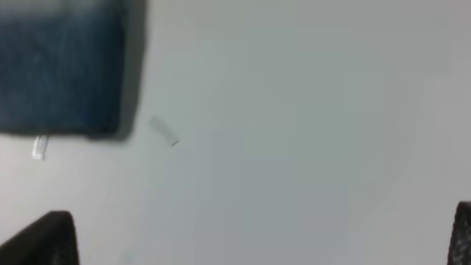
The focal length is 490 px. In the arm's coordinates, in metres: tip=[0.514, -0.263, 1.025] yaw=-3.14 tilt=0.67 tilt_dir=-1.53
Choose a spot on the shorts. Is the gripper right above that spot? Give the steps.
Shorts: pixel (53, 29)
Going straight down, the gripper lands at: (247, 251)
Offset right in the picture ≈ -0.149 m
Offset up in the picture ≈ 0.164 m
Picture right, in the arm's axes = (cos(yaw), sin(yaw)) = (cos(-3.14), sin(-3.14)) = (-1.000, -0.002)
Picture up, in the arm's axes = (-sin(yaw), cos(yaw)) = (0.002, -1.000)
Move = offset right × picture right + offset up × picture up = -0.149 × (-1.000, -0.002) + 0.164 × (0.002, -1.000) = (0.149, -0.164) m
Goal = tip + move = (0.514, -0.263) + (0.149, -0.164) = (0.663, -0.427) m
Distance to move = √(0.149² + (-0.164)²) = 0.222 m
Lined up (within 0.02 m)? 0.222 ≥ 0.02, so no
